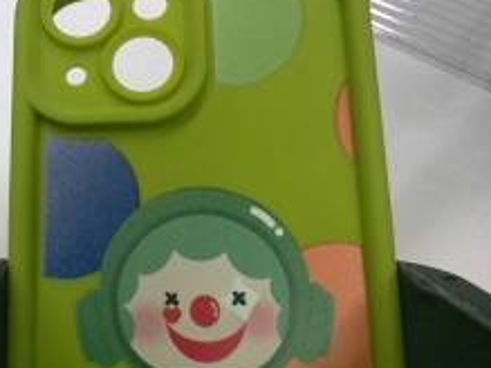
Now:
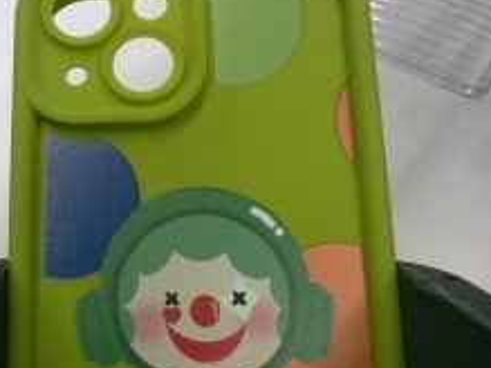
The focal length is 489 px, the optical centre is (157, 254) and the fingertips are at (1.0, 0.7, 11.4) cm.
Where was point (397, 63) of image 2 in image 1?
[442, 65]
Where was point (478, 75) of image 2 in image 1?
out of view
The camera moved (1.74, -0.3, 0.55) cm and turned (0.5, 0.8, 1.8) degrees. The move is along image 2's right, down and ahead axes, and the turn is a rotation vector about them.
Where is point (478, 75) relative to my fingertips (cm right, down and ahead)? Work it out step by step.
Same point in image 1: out of view, so can't triangulate
Depth ≈ 25.3 cm
Right of the camera ≈ 16.8 cm
Down from the camera ≈ -9.4 cm
From the fingertips = (right, down, depth) − fingertips = (16.8, -9.4, 25.3) − (1.0, 0.7, 11.4) = (15.8, -10.1, 13.9) cm
Between the fingers? no
